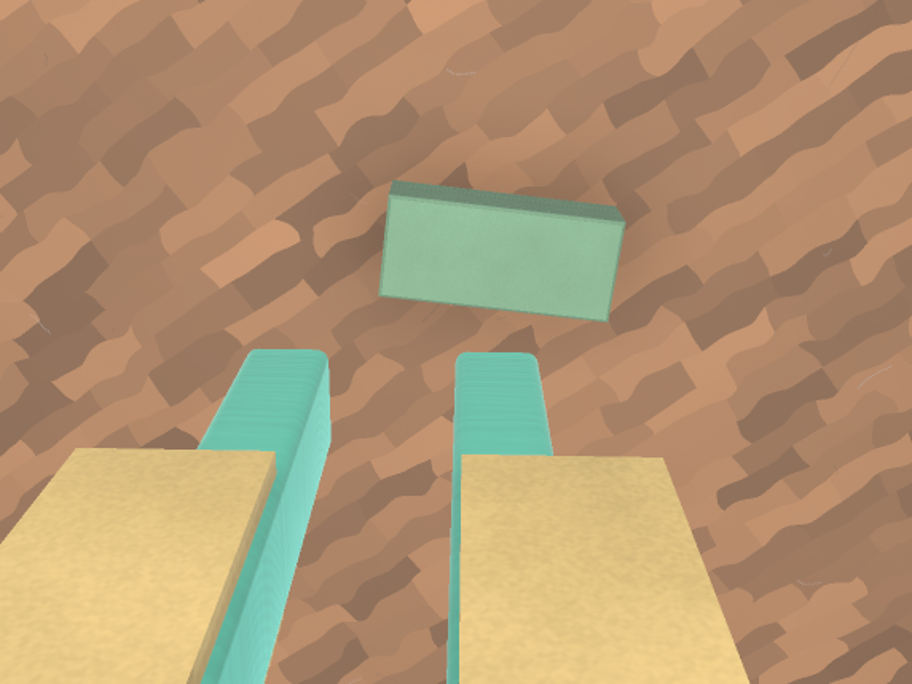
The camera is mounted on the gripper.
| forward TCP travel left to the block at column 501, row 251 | 9.3 in |
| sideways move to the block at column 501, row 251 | Right 1.0 in |
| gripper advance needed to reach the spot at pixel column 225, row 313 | 10.3 in |
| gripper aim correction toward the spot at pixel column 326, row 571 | Left 2.0 in; down 8.1 in |
